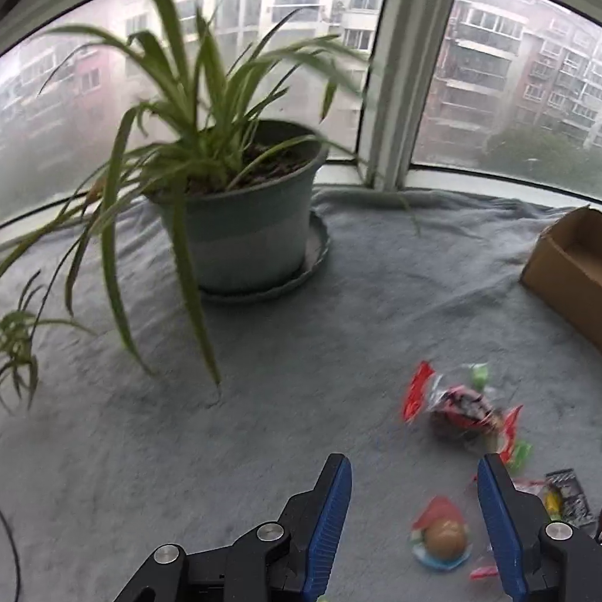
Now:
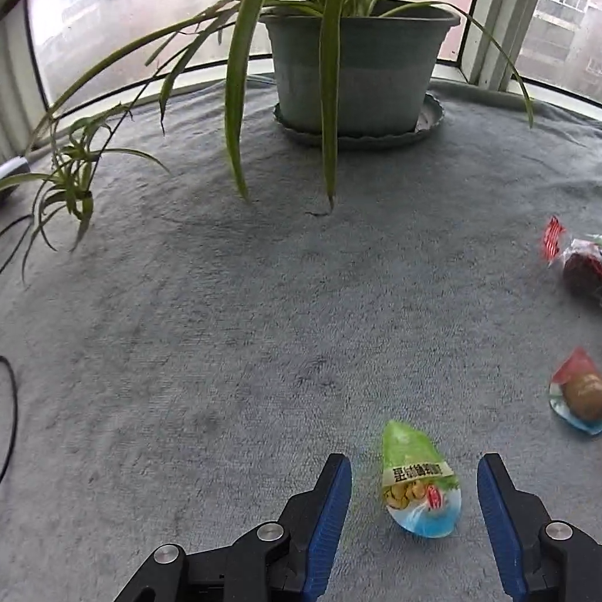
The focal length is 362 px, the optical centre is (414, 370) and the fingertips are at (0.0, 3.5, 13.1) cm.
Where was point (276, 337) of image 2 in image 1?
[195, 509]
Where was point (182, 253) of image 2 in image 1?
[116, 428]
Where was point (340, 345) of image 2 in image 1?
[241, 515]
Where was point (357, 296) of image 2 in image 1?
[250, 470]
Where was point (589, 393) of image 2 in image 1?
[441, 540]
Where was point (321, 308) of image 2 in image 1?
[224, 484]
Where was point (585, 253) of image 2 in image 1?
[442, 410]
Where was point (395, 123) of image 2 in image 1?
[278, 273]
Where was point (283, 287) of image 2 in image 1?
[195, 465]
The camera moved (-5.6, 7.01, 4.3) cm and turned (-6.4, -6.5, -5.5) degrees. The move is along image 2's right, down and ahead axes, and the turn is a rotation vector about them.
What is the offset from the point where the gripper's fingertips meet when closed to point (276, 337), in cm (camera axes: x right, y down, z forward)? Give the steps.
Match in image 1: (195, 509)
Lens distortion: too large to triangulate
Depth ≈ 16.6 cm
Right of the camera ≈ -6.7 cm
Down from the camera ≈ -1.6 cm
Offset = (right, down, depth) − fingertips = (-6.7, -1.6, 16.6) − (0.0, 3.5, 13.1) = (-6.7, -5.1, 3.5) cm
Would the fingertips close on that exact spot? no
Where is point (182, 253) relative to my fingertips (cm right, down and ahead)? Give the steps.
Match in image 1: (116, 428)
Lens distortion: too large to triangulate
Depth ≈ 17.8 cm
Right of the camera ≈ -14.1 cm
Down from the camera ≈ -7.1 cm
Offset = (right, down, depth) − fingertips = (-14.1, -7.1, 17.8) − (0.0, 3.5, 13.1) = (-14.1, -10.6, 4.7) cm
Would the fingertips close on that exact spot? no
